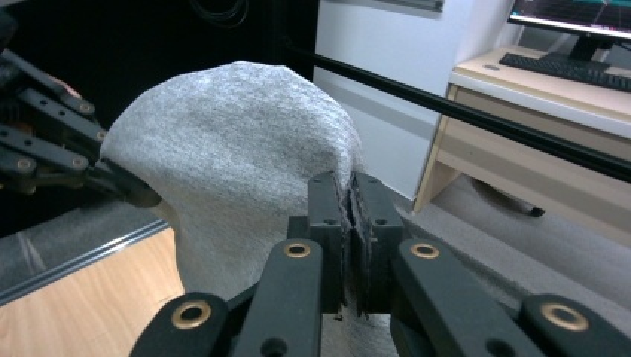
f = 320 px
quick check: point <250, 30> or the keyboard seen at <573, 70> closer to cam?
The keyboard seen at <573, 70>.
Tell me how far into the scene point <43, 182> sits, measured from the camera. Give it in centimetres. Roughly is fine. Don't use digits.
Seventeen centimetres.
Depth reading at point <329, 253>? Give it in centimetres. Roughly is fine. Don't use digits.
Eight centimetres.
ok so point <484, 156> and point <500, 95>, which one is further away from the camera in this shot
Point <484, 156>.
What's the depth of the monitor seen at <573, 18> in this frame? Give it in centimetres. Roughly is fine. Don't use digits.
One hundred twenty-five centimetres.
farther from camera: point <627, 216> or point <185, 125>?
Point <627, 216>.
